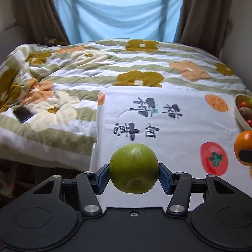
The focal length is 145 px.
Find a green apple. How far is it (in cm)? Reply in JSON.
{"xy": [134, 168], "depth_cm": 11.9}
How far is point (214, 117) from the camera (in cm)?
34.8
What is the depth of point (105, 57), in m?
0.872
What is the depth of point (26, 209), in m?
0.049
